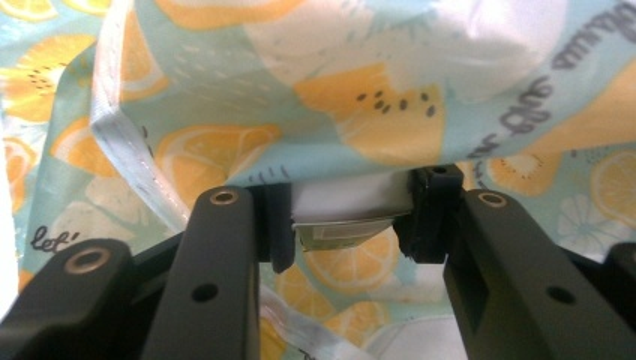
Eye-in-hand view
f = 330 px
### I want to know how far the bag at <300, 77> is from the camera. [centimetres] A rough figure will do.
about 7 cm

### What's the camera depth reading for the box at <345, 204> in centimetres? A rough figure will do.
about 9 cm

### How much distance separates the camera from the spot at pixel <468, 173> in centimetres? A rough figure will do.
about 19 cm

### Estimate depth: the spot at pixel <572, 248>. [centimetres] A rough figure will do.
about 18 cm

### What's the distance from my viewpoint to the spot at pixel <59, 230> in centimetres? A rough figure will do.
about 15 cm

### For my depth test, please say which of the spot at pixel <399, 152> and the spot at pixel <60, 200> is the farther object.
the spot at pixel <60, 200>

